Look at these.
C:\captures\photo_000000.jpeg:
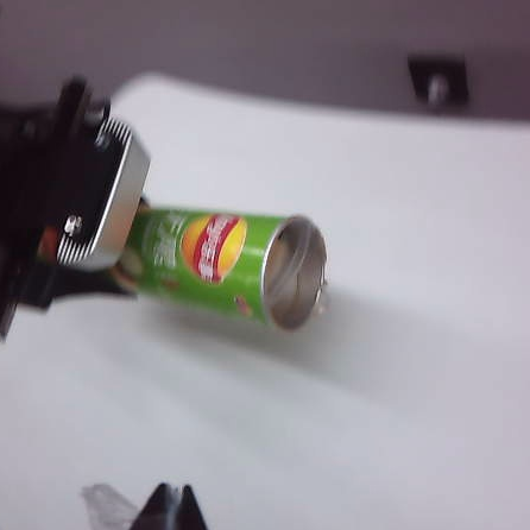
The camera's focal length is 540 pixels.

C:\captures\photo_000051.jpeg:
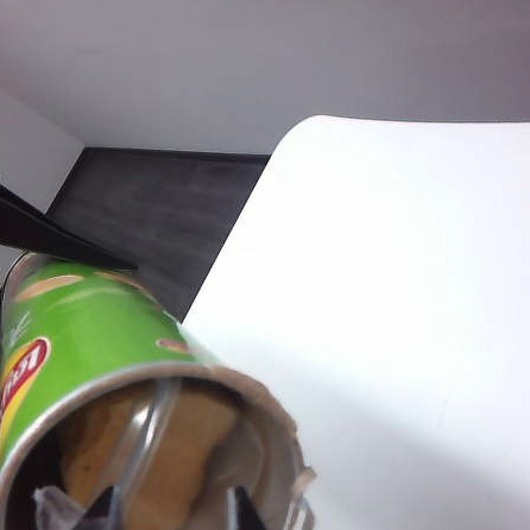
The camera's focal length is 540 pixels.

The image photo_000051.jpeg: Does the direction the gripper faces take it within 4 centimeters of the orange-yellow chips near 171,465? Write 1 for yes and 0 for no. 1
